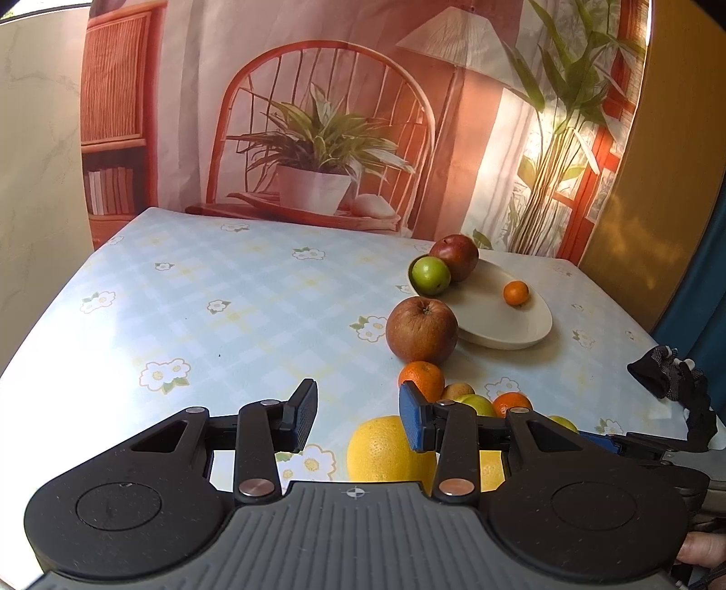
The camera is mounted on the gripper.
the spot at (86,213) vs the spot at (609,308), which is further away
=> The farther one is the spot at (86,213).
Is the spot at (625,153) or the spot at (314,64) the nearer one?
=> It looks like the spot at (314,64) is nearer.
is the spot at (533,161) nearer to camera compared to the spot at (503,421)
Return a boolean.
=> False
